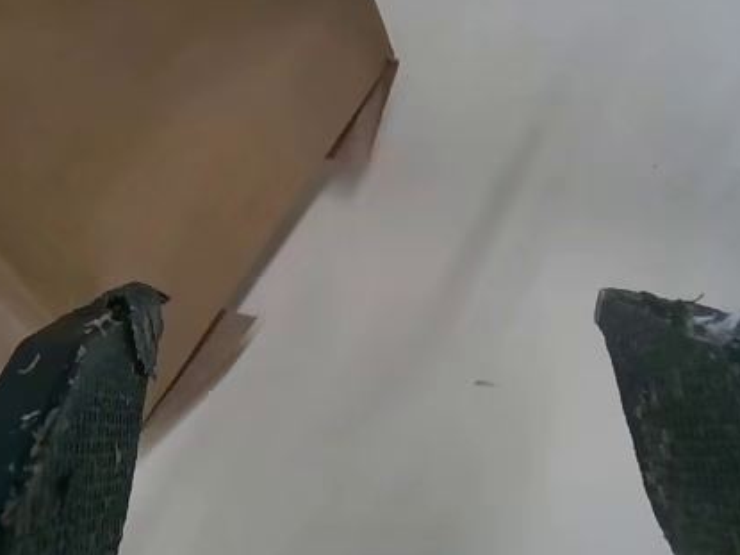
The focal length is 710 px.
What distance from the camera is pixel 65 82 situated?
6.79 inches

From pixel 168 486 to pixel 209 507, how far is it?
1.5 centimetres

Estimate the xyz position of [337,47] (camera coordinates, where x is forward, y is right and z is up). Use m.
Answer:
(0.306, -0.015, 0.102)

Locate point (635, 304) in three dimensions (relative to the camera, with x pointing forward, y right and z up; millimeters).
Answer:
(97, 36, -4)

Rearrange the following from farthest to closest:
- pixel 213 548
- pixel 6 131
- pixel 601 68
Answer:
pixel 601 68
pixel 213 548
pixel 6 131

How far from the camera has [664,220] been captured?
1.059 feet

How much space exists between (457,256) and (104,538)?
0.231 meters

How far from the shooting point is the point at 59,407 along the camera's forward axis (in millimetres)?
66

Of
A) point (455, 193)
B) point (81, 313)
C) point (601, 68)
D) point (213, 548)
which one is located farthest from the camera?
point (601, 68)

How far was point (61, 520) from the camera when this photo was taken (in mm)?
66

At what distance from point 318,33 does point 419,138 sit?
0.082 meters

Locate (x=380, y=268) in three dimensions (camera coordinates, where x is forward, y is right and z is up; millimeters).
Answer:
(287, 4, 3)

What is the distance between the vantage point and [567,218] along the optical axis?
1.043 ft

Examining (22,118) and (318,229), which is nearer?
(22,118)

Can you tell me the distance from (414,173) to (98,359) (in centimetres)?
26.2

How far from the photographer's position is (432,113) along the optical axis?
1.190ft

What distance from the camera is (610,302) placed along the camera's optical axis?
105mm

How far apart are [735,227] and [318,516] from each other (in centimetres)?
23.2

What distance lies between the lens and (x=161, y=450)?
0.733 feet

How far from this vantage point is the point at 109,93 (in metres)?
0.187

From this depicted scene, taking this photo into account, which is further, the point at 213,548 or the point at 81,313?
the point at 213,548

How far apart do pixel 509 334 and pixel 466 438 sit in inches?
1.96

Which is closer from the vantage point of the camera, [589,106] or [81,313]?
[81,313]
